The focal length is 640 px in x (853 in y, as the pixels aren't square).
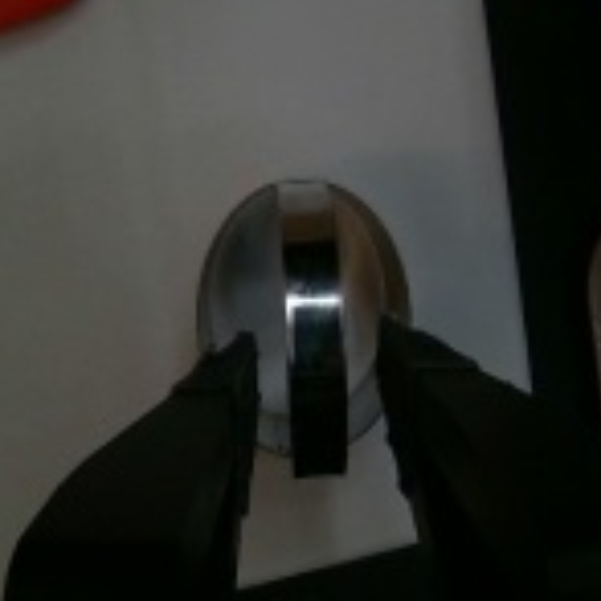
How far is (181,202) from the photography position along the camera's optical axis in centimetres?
19.0

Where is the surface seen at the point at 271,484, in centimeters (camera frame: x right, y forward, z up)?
(-0.9, 19.5, -4.2)

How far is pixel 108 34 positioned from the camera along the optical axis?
18.7cm

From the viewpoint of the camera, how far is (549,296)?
0.655 feet

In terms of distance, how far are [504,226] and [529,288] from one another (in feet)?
0.055

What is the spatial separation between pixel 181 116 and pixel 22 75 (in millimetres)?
48

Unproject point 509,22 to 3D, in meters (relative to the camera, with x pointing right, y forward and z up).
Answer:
(0.064, 0.195, 0.064)

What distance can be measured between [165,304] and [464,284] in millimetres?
90

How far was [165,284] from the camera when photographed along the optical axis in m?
0.191

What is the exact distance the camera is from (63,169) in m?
0.188

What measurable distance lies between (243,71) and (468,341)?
0.091 metres

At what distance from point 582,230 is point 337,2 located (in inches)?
3.63

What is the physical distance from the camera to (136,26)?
7.37 inches

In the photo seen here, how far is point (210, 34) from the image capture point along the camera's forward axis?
0.188 meters

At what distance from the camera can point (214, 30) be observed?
0.618 feet

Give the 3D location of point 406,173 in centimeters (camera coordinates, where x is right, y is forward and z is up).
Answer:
(3.2, 19.3, 2.9)

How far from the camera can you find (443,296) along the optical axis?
0.195m
